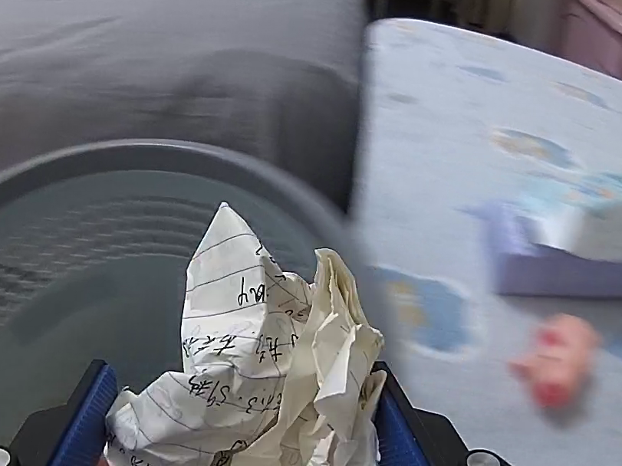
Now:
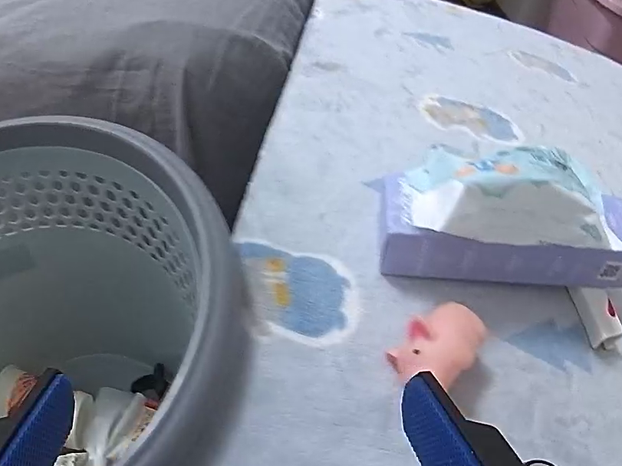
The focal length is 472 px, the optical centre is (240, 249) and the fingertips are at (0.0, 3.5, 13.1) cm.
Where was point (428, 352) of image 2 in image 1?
[564, 359]
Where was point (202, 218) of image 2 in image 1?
[335, 240]
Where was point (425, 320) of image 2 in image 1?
[557, 332]
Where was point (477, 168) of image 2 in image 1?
[580, 192]
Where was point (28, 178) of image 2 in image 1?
[120, 203]
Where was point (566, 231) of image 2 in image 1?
out of view
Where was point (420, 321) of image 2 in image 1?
[553, 333]
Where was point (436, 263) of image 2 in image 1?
[540, 281]
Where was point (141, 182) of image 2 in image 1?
[253, 206]
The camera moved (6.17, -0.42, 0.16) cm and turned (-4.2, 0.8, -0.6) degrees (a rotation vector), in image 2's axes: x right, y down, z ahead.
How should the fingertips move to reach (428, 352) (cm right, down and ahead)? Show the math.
Same point in image 1: (564, 359)
Lens distortion: too large to triangulate
Depth ≈ 17.2 cm
Right of the camera ≈ 7.4 cm
Down from the camera ≈ 4.0 cm
From the fingertips = (right, down, depth) - fingertips = (7.4, 4.0, 17.2) - (0.0, 3.5, 13.1) = (7.4, 0.5, 4.1) cm
Between the fingers? no
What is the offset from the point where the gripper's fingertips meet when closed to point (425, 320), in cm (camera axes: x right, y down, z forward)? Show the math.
Same point in image 1: (557, 332)
Lens distortion: too large to triangulate
Depth ≈ 18.5 cm
Right of the camera ≈ 7.7 cm
Down from the camera ≈ 3.0 cm
From the fingertips = (right, down, depth) - fingertips = (7.7, 3.0, 18.5) - (0.0, 3.5, 13.1) = (7.7, -0.5, 5.4) cm
Between the fingers? no
